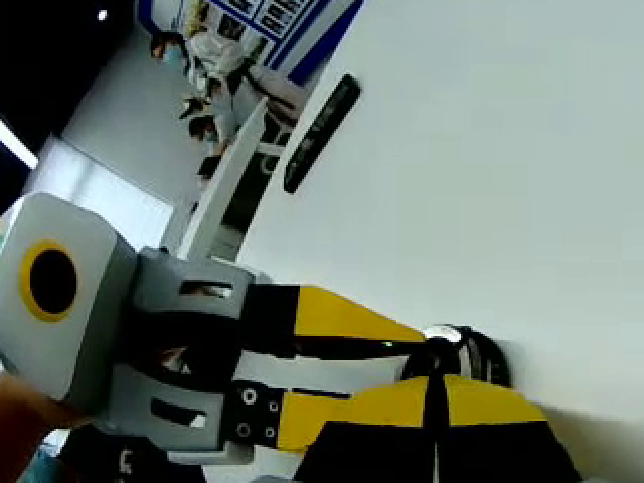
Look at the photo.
further back: the surface at (592,153) or the surface at (115,119) = surface at (115,119)
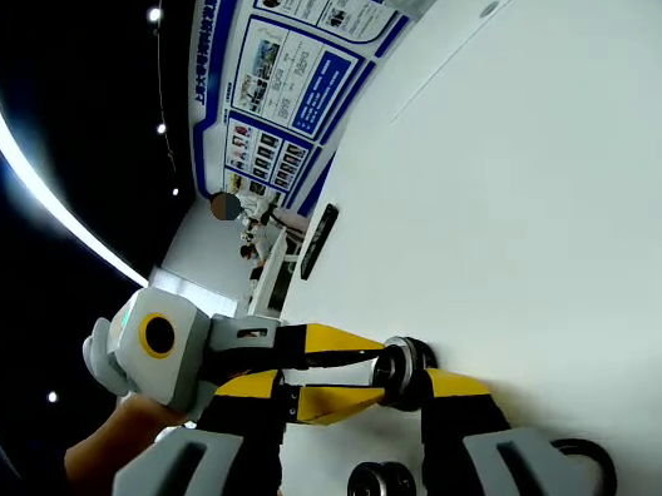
further back: the surface at (172,241) or the surface at (472,263) = surface at (172,241)
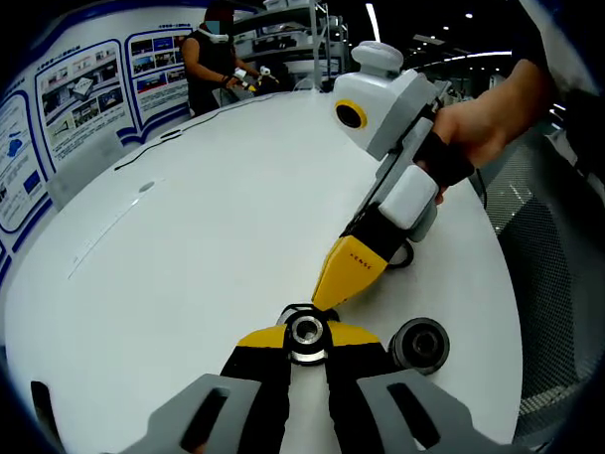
further back: the surface at (461,216) or the surface at (179,107) = surface at (179,107)
